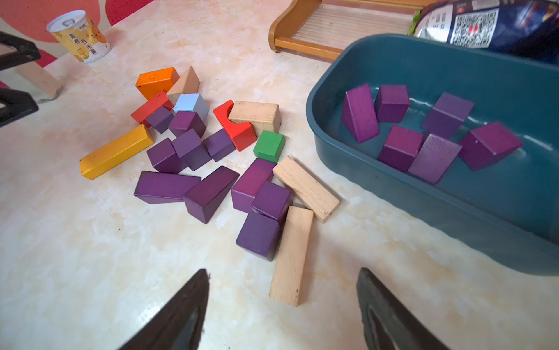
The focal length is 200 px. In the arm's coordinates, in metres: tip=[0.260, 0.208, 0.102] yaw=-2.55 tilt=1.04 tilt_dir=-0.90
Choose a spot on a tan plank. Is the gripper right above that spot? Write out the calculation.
Tan plank: pixel (292, 253)
Spot straight below the gripper: (293, 289)
Offset right in the image ≈ -0.002 m
Offset up in the image ≈ 0.026 m
Image right, in the arm's axes = (cos(yaw), sin(yaw)) = (cos(-2.55), sin(-2.55)) = (-0.830, -0.558)
Image up, in the arm's axes = (-sin(yaw), cos(yaw)) = (0.558, -0.830)
Move = offset right * image right + offset up * image up = -0.002 * (-0.830, -0.558) + 0.026 * (0.558, -0.830) = (0.016, -0.020) m
Goal = tip + move = (0.260, 0.208) + (0.016, -0.020) = (0.276, 0.188) m
Distance to move = sqrt(0.016^2 + (-0.020)^2) = 0.026 m
Lined up (within 0.02 m)? 0.026 >= 0.02, so no
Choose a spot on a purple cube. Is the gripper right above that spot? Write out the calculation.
Purple cube: pixel (490, 142)
Spot straight below the gripper: (293, 289)
Offset right in the image ≈ 0.185 m
Offset up in the image ≈ 0.109 m
Image right, in the arm's axes = (cos(yaw), sin(yaw)) = (cos(-2.55), sin(-2.55)) = (-0.830, -0.558)
Image up, in the arm's axes = (-sin(yaw), cos(yaw)) = (0.558, -0.830)
Move = offset right * image right + offset up * image up = 0.185 * (-0.830, -0.558) + 0.109 * (0.558, -0.830) = (-0.093, -0.194) m
Goal = tip + move = (0.260, 0.208) + (-0.093, -0.194) = (0.167, 0.014) m
Distance to move = sqrt((-0.093)^2 + (-0.194)^2) = 0.215 m
Lined up (within 0.02 m)? 0.215 >= 0.02, so no
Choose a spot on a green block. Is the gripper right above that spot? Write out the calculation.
Green block: pixel (270, 142)
Spot straight below the gripper: (293, 289)
Offset right in the image ≈ -0.024 m
Offset up in the image ≈ 0.142 m
Image right, in the arm's axes = (cos(yaw), sin(yaw)) = (cos(-2.55), sin(-2.55)) = (-0.830, -0.558)
Image up, in the arm's axes = (-sin(yaw), cos(yaw)) = (0.558, -0.830)
Move = offset right * image right + offset up * image up = -0.024 * (-0.830, -0.558) + 0.142 * (0.558, -0.830) = (0.099, -0.104) m
Goal = tip + move = (0.260, 0.208) + (0.099, -0.104) = (0.359, 0.104) m
Distance to move = sqrt(0.099^2 + (-0.104)^2) = 0.144 m
Lined up (within 0.02 m)? 0.144 >= 0.02, so no
